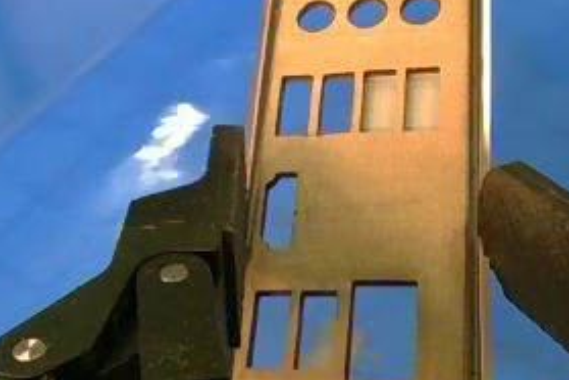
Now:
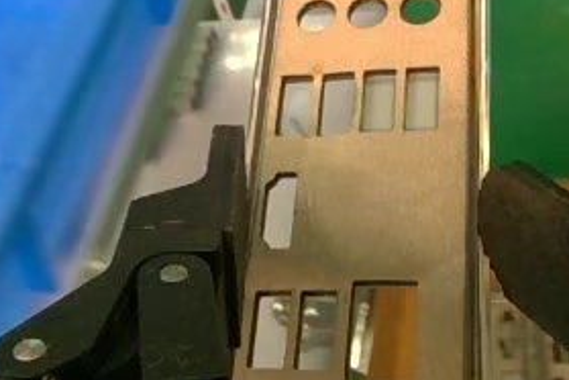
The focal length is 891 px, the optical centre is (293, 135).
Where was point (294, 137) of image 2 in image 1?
moved
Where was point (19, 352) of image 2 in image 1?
on the gripper
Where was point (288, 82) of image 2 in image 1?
moved
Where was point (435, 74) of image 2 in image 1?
moved
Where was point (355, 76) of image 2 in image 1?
moved
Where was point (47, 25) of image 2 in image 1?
out of view
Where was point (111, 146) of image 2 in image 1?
out of view
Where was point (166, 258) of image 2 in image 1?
on the gripper
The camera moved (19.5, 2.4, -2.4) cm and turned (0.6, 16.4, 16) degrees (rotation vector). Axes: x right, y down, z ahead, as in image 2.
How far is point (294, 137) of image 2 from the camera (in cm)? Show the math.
In image 1: it moved, so can't triangulate
Depth by eye ≈ 18.1 cm
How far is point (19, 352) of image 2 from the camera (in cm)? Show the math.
In image 1: it moves with the camera, so can't triangulate
Depth by eye ≈ 10.8 cm
